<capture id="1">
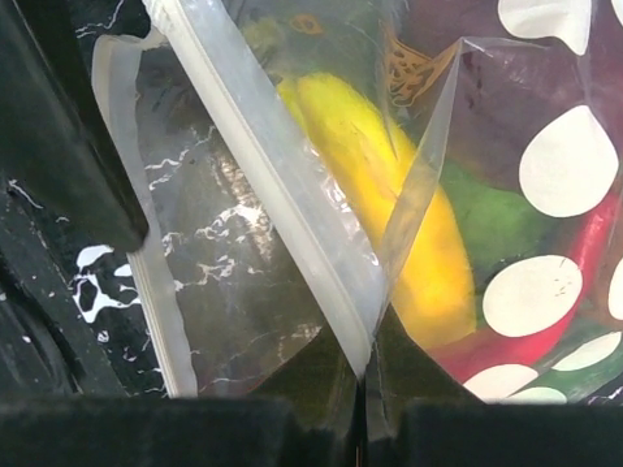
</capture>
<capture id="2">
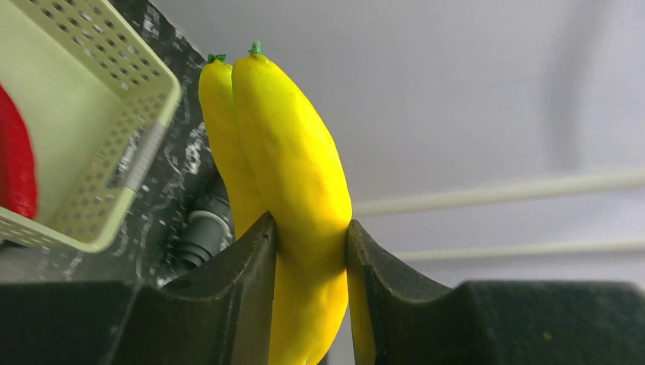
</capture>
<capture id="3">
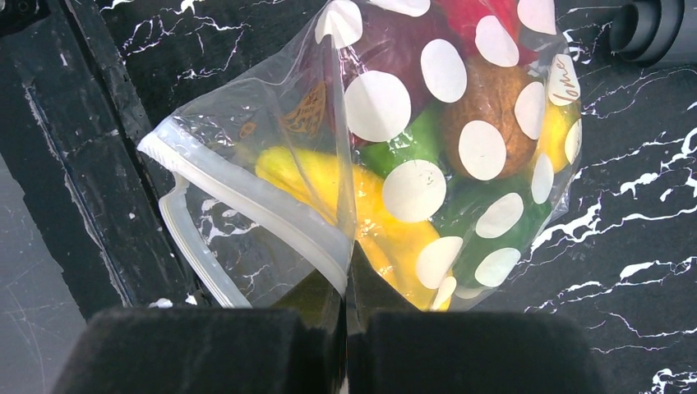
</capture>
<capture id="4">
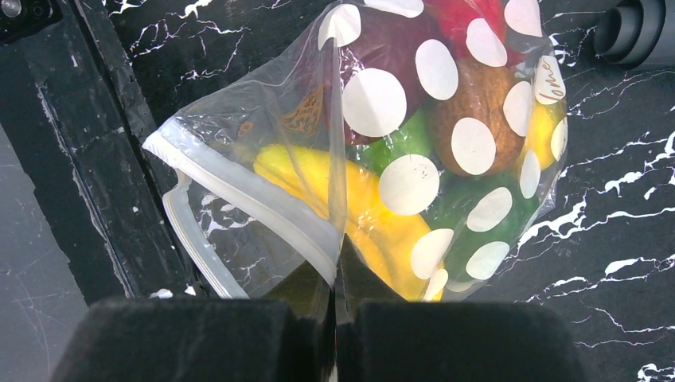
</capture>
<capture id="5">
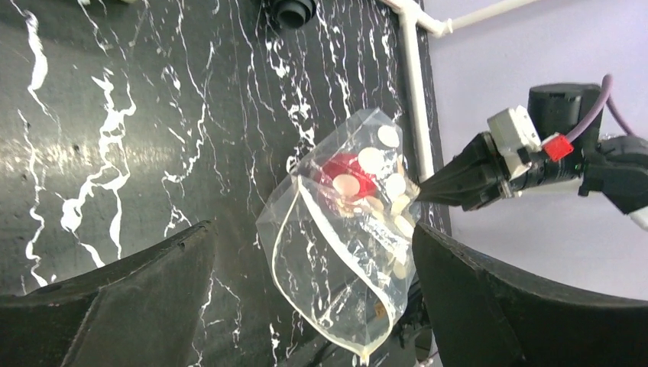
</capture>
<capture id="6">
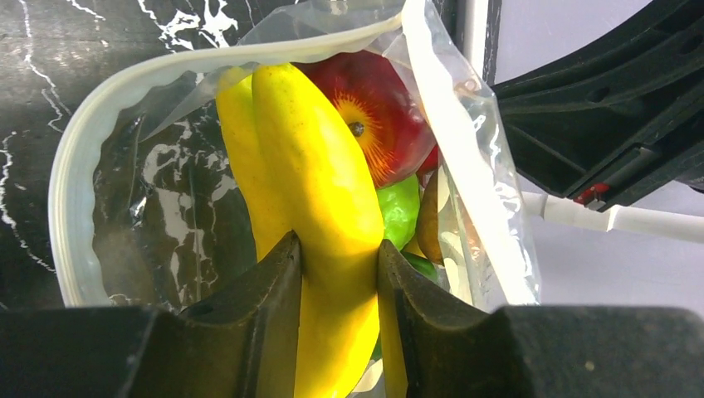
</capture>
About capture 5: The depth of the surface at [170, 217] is 268 mm.
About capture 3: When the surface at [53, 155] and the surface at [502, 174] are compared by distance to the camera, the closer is the surface at [502, 174].
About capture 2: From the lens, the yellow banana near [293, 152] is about 115 mm away.
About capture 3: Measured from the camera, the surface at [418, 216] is 155 mm away.
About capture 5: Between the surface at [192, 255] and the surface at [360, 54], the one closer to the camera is the surface at [192, 255].
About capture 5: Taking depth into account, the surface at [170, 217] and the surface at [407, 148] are 486 mm apart.
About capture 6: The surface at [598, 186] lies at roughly 191 mm from the camera.
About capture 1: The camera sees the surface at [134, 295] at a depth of 318 mm.
